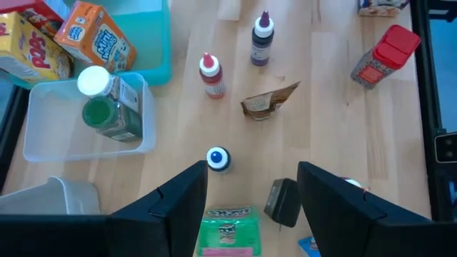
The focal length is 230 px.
Question: How far must the end effector move forward until its tips are level with the green packet at (229, 238)? I need it in centimeters.
Answer: 9.7 centimeters

Question: How big is the sideways gap from the hand to the blue-capped bottle at (218, 157), and which way? I need it in centimeters.
Answer: left 2.7 centimeters

Question: Is the green jar at (116, 121) less than 10 centimeters from the gripper's fingertips?
Answer: no

Question: Operator question: how far should I jog the arm left/right and up/down to center on the small red-capped bottle at (210, 66)? I need it in centimeters.
Answer: left 4.0 centimeters, up 2.9 centimeters

Question: What is the lateral distance, with direction, from the gripper tips to the green packet at (229, 238)? I need it in centimeters.
Answer: left 1.2 centimeters

Question: Looking through the wrist camera, do I go up or down to face the green packet at (229, 238) head-on?
Answer: down

